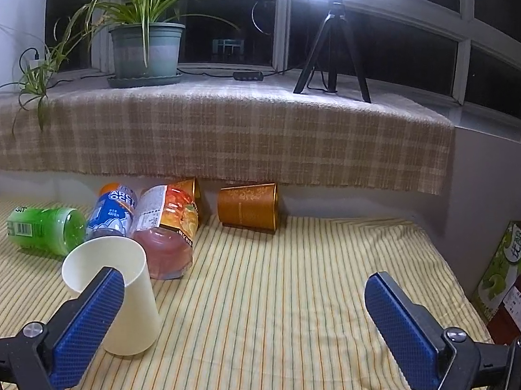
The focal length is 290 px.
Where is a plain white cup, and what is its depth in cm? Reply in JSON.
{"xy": [136, 326], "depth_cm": 21.2}
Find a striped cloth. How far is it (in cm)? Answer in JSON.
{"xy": [269, 367], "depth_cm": 22.8}
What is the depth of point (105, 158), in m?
0.435
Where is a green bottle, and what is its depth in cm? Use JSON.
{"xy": [55, 230], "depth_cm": 31.2}
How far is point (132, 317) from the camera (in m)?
0.206
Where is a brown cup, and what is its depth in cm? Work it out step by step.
Position in the image: (251, 205)
Edge pixels: (217, 207), (277, 207)
Size in pixels = 277 − 217 = 60 px
Actual size ≈ 8.7 cm
Distance from the camera = focal length × actual size ÷ size in pixels = 290 × 8.7 ÷ 60 = 42.0 cm
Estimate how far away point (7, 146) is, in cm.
42.5
